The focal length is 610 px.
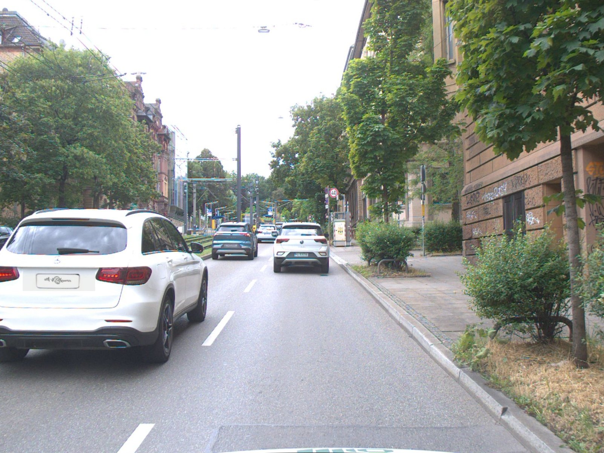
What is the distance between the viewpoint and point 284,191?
60.2 metres

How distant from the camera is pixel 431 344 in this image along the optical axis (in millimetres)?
7455

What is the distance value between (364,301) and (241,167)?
1563 inches

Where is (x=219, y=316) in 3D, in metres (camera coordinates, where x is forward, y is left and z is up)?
(10.13, 1.37, -1.41)

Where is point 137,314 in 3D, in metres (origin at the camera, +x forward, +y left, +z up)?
(5.57, 1.50, -0.76)

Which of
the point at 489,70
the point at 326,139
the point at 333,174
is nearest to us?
the point at 489,70

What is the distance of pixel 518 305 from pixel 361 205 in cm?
4771

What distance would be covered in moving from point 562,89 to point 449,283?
9566 mm

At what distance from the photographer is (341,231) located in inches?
1486

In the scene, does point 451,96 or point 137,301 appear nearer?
point 137,301

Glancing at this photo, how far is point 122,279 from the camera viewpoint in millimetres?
5452

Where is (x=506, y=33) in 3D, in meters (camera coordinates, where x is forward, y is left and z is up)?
(5.11, -1.73, 1.56)

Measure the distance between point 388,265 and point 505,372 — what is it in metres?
10.8

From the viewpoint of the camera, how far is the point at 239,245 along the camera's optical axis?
25.1 metres

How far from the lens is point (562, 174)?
1195cm

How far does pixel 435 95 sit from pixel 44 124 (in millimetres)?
30237

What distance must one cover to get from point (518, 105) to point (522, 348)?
7.71ft

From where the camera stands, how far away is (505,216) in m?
15.4

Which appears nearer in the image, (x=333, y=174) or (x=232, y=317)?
(x=232, y=317)

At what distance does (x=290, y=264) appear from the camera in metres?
18.5

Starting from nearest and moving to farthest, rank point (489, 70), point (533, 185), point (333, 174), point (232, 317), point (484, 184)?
1. point (489, 70)
2. point (232, 317)
3. point (533, 185)
4. point (484, 184)
5. point (333, 174)

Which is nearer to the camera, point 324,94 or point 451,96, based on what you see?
point 451,96

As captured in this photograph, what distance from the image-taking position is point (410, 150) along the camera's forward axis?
57.5 ft
